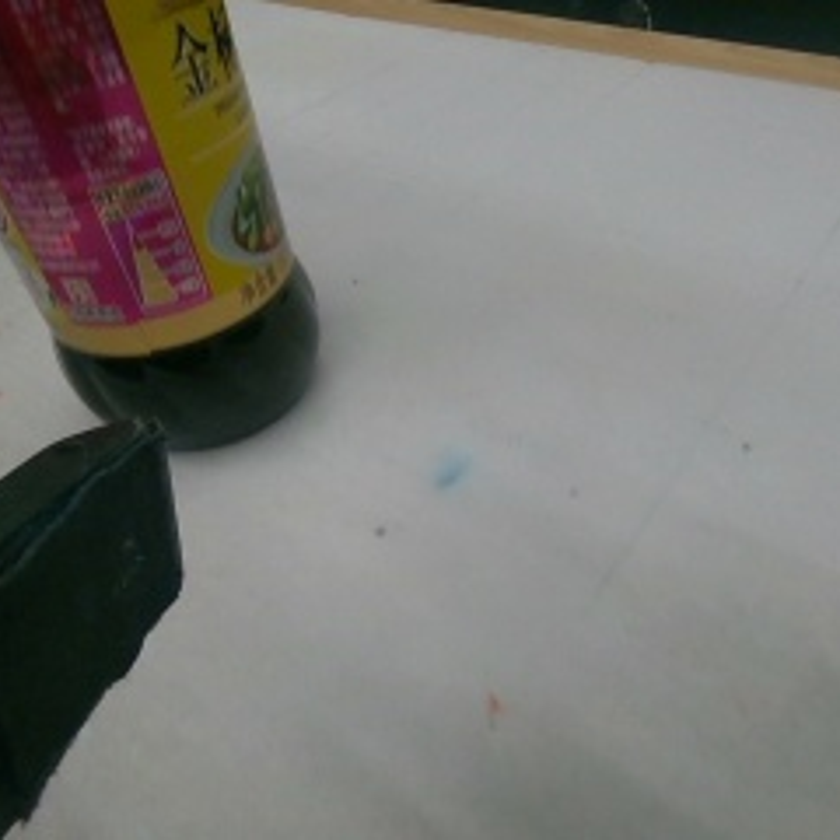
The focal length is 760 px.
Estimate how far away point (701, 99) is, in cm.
33.6
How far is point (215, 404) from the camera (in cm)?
18.3
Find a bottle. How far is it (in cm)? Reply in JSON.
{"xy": [120, 211], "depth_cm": 14.8}
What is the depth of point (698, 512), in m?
0.17
